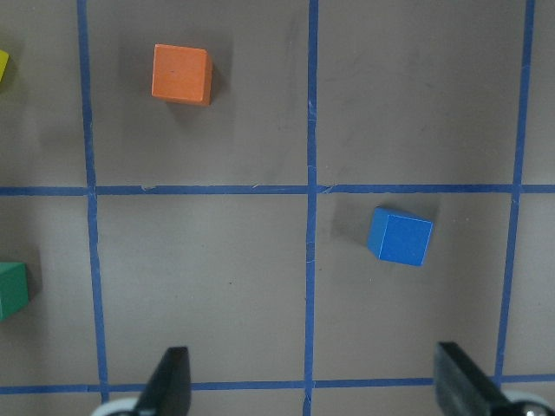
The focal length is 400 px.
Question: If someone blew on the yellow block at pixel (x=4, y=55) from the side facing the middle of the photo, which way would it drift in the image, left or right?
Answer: Left

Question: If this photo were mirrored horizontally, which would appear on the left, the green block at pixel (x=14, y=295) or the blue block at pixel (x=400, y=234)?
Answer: The blue block

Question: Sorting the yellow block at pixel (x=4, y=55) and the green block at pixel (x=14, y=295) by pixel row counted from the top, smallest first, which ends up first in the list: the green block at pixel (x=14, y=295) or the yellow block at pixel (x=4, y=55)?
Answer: The yellow block

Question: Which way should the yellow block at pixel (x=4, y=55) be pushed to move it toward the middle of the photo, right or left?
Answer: Right

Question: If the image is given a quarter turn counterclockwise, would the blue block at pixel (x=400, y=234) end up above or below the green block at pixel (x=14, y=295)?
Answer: Above

